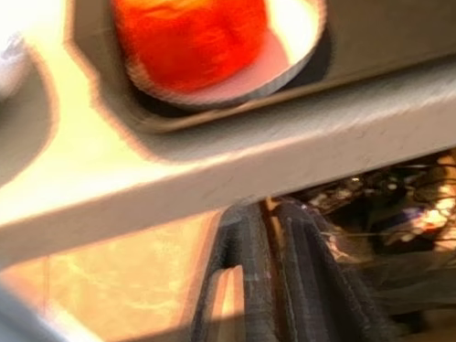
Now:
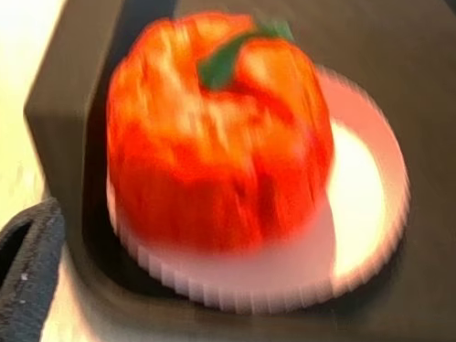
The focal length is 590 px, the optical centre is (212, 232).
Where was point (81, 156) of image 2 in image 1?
[111, 56]
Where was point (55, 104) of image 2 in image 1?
[85, 31]
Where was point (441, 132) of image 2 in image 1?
out of view
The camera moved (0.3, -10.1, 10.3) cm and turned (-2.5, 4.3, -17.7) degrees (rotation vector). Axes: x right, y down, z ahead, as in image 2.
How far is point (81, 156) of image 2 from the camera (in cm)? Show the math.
Match in image 1: (111, 56)
Lens distortion: small
Without the rotation = (111, 56) rotated by (2.5, -4.3, 17.7) degrees = (128, -4)
Disparity in y = -4 - 156 = -160 px
Pixels from centre = -4 - 232 = -236 px
Depth = (focal length * move down - pixels from centre * move ahead) / disparity = (590 * (-10.1) - (-236) * 10.3) / (-160) = (-5959 - (-2430.8)) / (-160) = -3528.2 / (-160) = 22.1 cm
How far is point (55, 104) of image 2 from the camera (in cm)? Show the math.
Match in image 1: (85, 31)
Lens distortion: small
Without the rotation = (85, 31) rotated by (2.5, -4.3, 17.7) degrees = (110, -38)
Disparity in y = -38 - 104 = -142 px
Pixels from centre = -38 - 232 = -270 px
Depth = (focal length * move down - pixels from centre * move ahead) / disparity = (590 * (-10.1) - (-270) * 10.3) / (-142) = (-5959 - (-2781)) / (-142) = -3178 / (-142) = 22.4 cm
